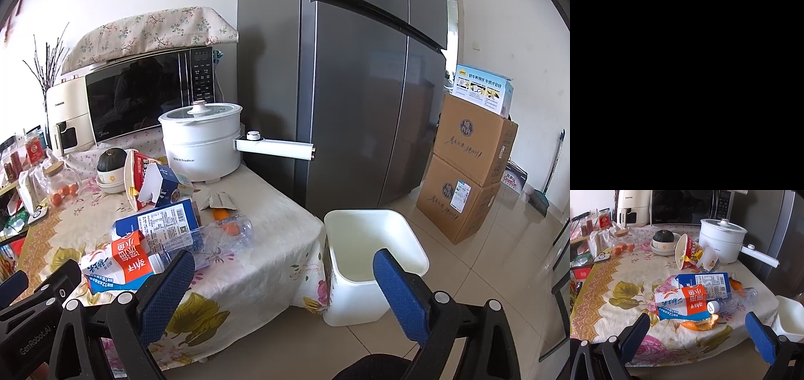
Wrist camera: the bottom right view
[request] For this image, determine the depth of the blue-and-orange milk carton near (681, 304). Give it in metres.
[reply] Around 0.291 metres.
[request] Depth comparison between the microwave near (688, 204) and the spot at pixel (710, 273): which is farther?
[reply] Probably the microwave near (688, 204).
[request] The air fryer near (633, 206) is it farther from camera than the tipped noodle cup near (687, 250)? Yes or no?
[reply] Yes.
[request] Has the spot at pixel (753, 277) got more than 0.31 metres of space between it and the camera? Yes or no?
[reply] Yes.
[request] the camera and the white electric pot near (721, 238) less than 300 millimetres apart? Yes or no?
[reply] No.
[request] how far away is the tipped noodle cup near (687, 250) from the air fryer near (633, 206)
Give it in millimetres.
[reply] Somewhere around 515 millimetres.
